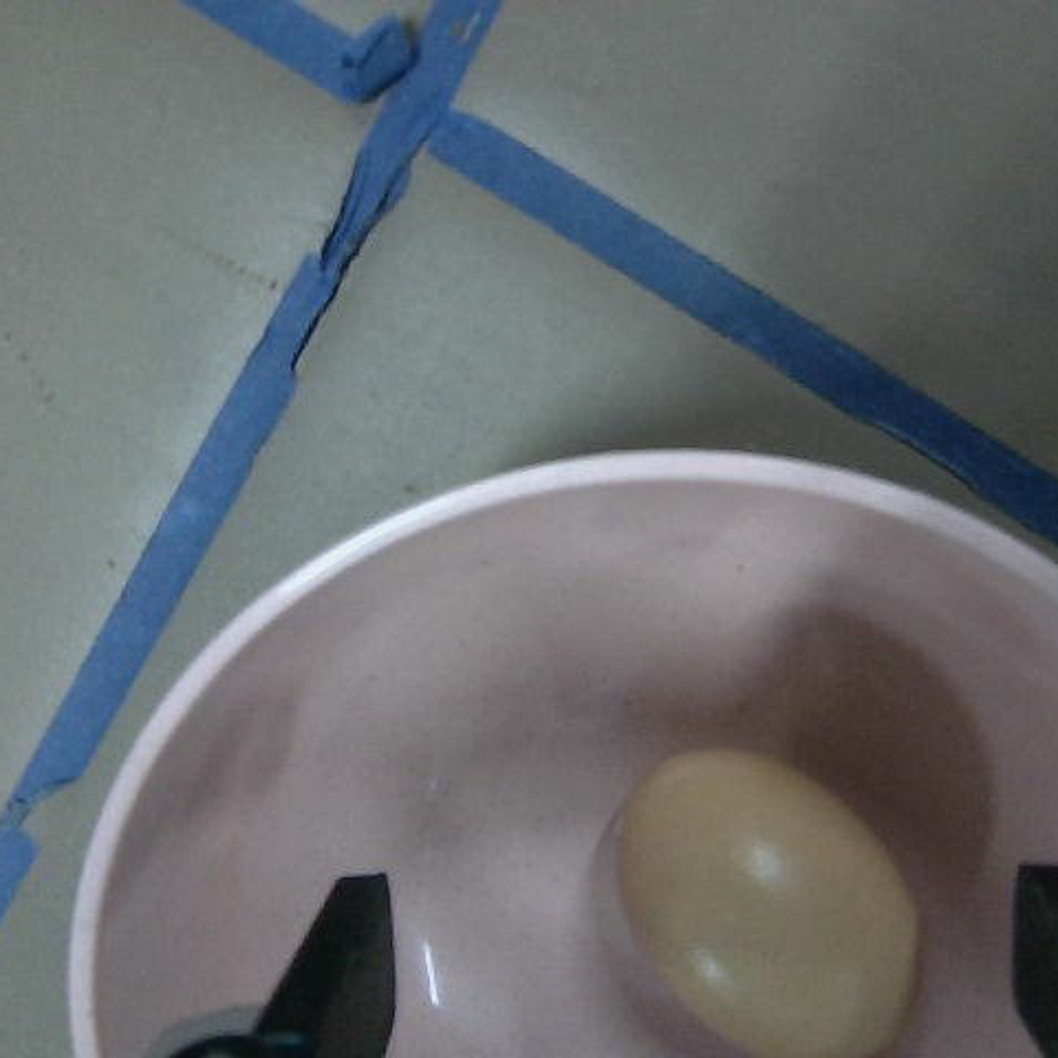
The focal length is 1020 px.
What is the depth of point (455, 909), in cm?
18.9
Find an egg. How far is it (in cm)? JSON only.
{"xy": [765, 902], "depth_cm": 16.1}
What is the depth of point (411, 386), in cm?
18.1
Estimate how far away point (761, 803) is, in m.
0.166
